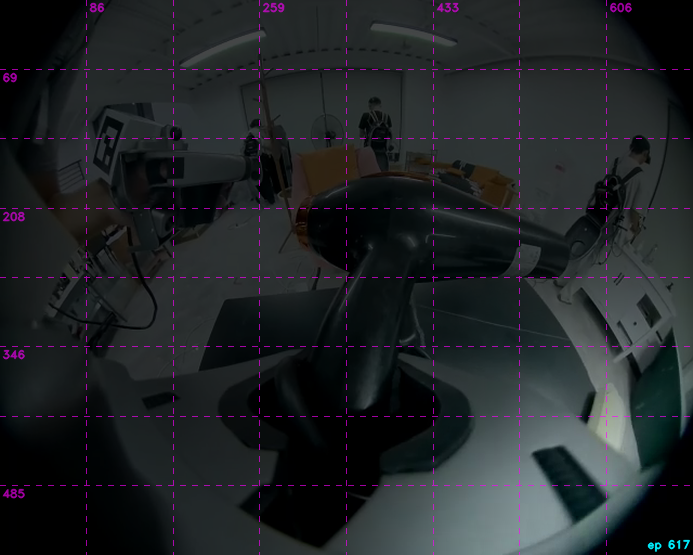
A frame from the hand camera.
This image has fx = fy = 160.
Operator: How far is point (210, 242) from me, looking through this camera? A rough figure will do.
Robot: Approximately 7 ft
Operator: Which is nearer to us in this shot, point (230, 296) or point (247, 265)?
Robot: Point (230, 296)
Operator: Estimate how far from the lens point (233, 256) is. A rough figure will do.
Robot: Approximately 6 ft
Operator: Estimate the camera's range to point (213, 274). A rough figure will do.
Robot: Approximately 5 ft
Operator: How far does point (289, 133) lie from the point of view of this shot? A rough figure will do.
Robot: Approximately 10 ft
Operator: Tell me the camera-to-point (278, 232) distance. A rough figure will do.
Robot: Approximately 7 ft
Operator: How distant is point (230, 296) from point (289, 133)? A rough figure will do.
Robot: Approximately 13 ft
